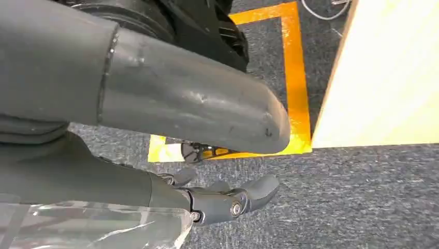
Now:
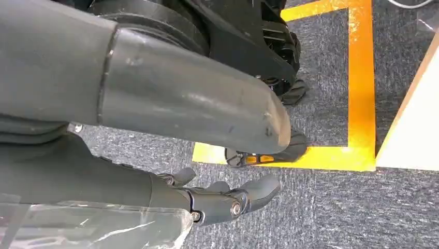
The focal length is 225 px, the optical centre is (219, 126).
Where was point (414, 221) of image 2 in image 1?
[342, 188]
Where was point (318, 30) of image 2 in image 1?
[257, 35]
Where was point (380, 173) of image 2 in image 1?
[315, 153]
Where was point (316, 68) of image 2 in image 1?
[258, 68]
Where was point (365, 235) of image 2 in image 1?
[308, 206]
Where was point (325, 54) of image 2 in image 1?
[265, 55]
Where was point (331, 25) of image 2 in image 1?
[268, 30]
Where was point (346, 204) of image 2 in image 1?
[292, 183]
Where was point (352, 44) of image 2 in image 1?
[286, 47]
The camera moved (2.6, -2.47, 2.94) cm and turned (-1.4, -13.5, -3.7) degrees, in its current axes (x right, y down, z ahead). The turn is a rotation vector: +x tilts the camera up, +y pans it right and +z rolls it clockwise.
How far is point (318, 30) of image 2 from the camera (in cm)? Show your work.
Same point in image 1: (257, 35)
Lens distortion: small
Corrected for the turn = (257, 35) rotated by (1.4, 13.5, 3.7) degrees = (322, 26)
Shift in x = 322 - 318 = 4 px, too small to triangulate
Depth ≈ 68.4 cm
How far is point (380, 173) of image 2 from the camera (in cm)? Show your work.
Same point in image 1: (315, 153)
Lens distortion: small
Corrected for the turn = (315, 153) rotated by (1.4, 13.5, 3.7) degrees = (383, 160)
Shift in y = 160 - 173 = -13 px
Pixels from centre = 160 - 126 = 34 px
Depth = (focal length × move down - pixels from centre × move ahead) / shift = (225 × (-2.47) - 34 × 2.94) / (-13) = (-555.75 - 99.96) / (-13) = -655.71 / (-13) = 50.4 cm
